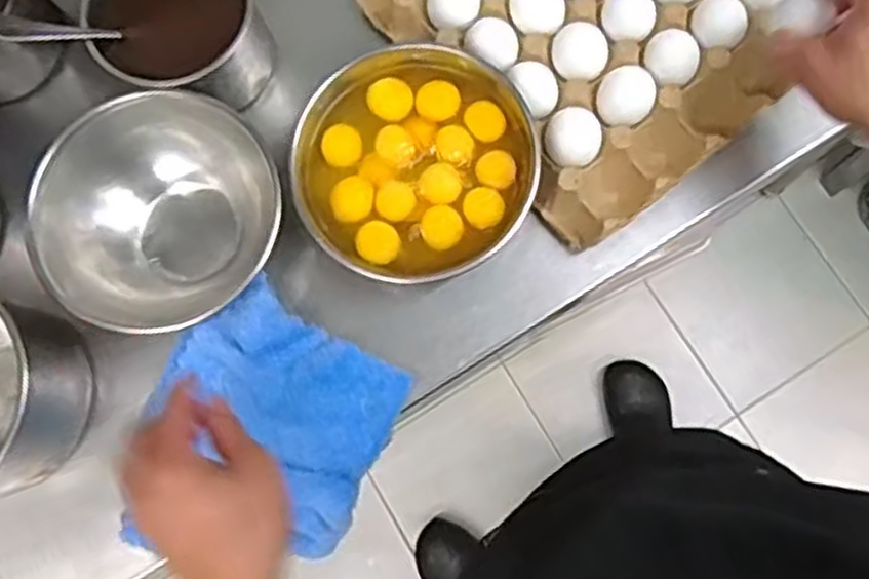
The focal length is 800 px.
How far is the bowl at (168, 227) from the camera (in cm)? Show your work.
Edges: (26, 209), (282, 209)
Actual size ≈ 18.6 cm
Size in pixels = 282 − 26 = 256 px
Depth = focal length × actual size ÷ size in pixels = 800 × 18.6 ÷ 256 = 58.1 cm
